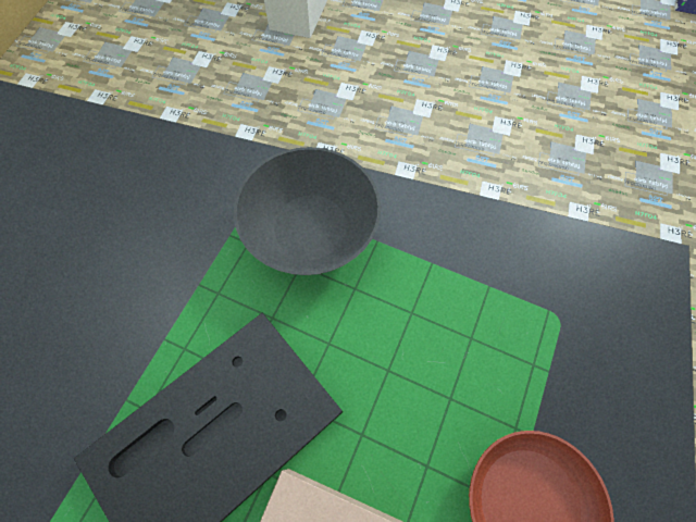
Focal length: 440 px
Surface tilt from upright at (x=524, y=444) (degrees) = 44
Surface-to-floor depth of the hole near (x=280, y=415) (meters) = 0.008
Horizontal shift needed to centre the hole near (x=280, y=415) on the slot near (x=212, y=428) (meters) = 0.055
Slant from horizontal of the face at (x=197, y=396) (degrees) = 0
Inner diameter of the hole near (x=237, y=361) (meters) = 0.009
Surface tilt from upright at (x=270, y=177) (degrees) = 30
